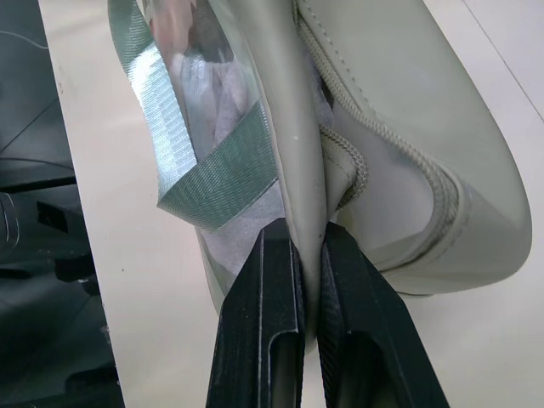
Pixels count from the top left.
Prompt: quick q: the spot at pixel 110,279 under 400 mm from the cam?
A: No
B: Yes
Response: B

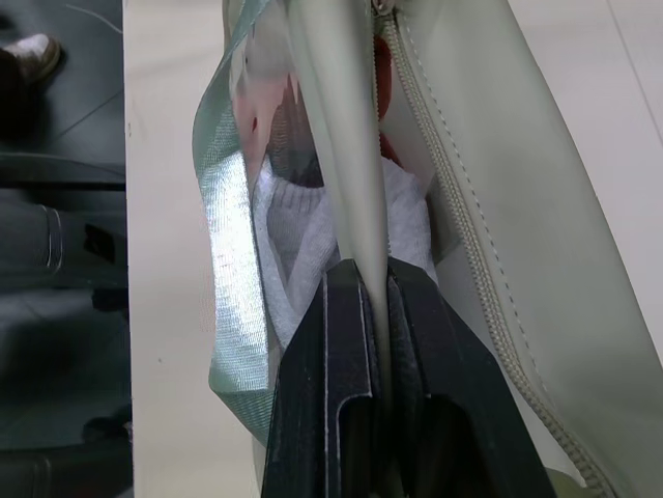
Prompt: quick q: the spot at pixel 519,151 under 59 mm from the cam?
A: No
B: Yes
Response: A

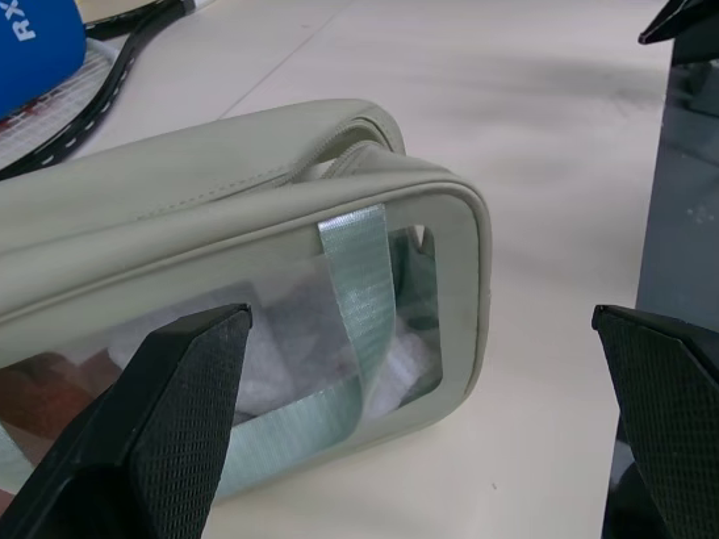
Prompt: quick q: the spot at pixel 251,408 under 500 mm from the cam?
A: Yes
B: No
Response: A

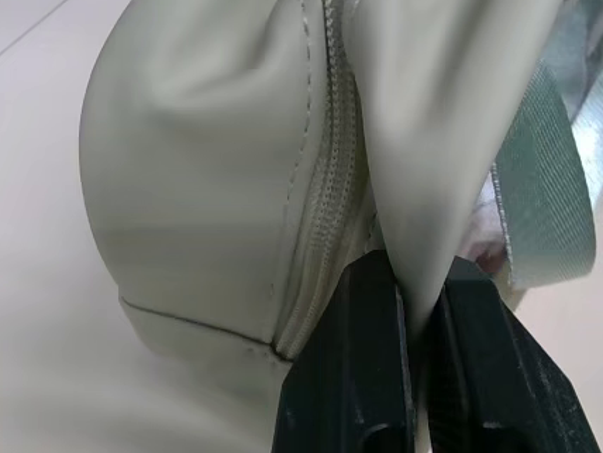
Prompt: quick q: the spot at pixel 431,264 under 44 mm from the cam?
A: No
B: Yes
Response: A

